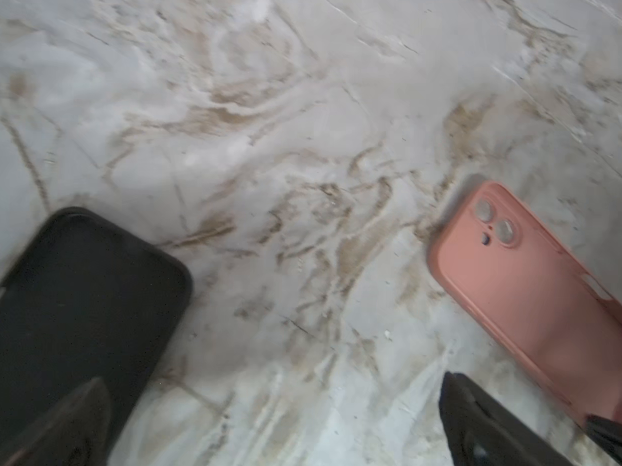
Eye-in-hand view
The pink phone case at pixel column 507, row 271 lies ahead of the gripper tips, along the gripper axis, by 108 mm.
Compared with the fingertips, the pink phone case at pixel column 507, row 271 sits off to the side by 147 mm right.
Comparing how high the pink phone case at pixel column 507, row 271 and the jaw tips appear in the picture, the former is higher.
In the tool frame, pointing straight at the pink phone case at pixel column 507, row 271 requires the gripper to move down.
